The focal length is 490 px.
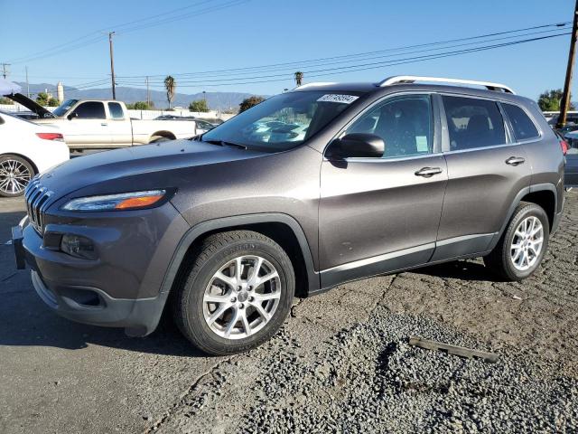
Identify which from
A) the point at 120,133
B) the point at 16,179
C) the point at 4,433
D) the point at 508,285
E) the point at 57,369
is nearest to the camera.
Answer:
the point at 4,433

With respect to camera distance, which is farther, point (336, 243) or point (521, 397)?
point (336, 243)

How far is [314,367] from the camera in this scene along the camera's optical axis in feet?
9.78

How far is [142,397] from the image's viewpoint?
106 inches

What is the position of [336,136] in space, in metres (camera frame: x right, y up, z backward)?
(0.32, 0.55, -3.38)

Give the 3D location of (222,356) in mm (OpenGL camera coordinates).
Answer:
(-422, -887, -3143)

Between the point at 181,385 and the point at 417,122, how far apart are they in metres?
2.57

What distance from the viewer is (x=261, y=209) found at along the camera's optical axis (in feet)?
9.89

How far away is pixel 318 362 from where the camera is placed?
3043 mm

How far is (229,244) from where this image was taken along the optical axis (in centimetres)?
295

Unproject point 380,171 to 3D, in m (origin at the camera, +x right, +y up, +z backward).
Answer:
(0.65, 0.32, -3.49)

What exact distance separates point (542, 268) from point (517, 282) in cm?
58

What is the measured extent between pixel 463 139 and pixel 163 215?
2.59 metres

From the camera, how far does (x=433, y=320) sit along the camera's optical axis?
146 inches

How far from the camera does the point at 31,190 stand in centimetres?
342

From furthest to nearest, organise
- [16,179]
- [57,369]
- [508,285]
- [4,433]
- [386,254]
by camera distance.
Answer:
[16,179], [508,285], [386,254], [57,369], [4,433]

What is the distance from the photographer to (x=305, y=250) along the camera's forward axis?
3219mm

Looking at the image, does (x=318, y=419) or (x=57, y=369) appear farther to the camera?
(x=57, y=369)

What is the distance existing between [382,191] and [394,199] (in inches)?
5.1

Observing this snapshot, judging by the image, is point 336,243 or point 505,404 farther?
point 336,243

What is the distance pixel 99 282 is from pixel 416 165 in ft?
7.67

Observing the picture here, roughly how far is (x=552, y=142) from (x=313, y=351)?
325cm

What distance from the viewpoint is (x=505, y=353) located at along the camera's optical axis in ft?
10.5
